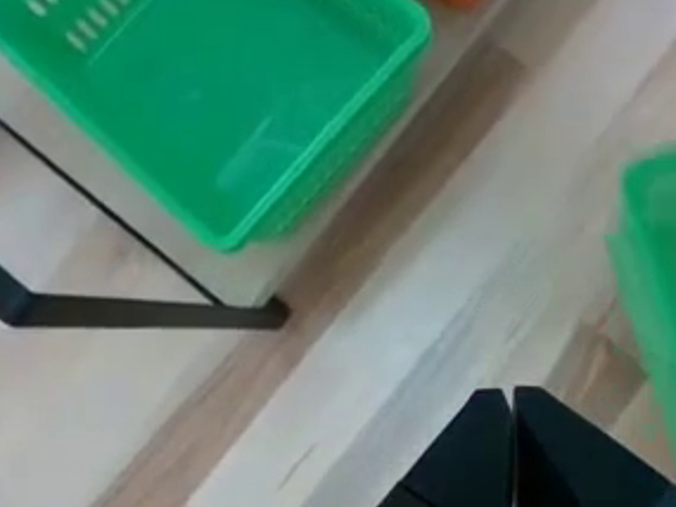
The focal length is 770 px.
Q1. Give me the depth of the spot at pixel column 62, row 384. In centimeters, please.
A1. Approx. 39.9 cm

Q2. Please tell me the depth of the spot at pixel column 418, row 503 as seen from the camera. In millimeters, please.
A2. Approx. 69 mm

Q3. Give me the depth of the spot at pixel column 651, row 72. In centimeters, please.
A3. Approx. 36.6 cm

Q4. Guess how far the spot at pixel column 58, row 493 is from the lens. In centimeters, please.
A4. Approx. 38.7 cm

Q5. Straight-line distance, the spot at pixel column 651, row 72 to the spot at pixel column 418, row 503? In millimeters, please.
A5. Approx. 350 mm

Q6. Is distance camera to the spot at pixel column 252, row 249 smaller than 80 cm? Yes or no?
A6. Yes

